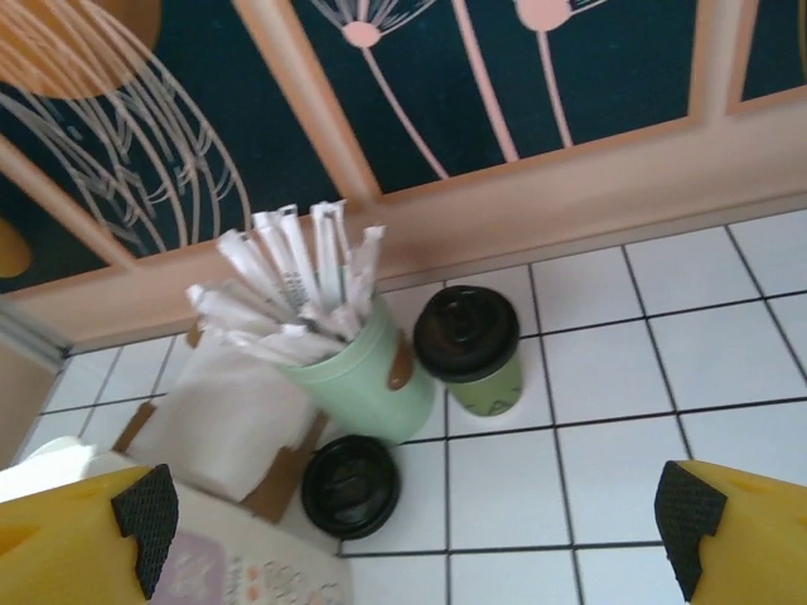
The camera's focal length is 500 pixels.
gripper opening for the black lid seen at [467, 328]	83 millimeters.
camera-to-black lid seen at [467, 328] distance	390 millimeters.
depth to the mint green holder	414 millimeters.
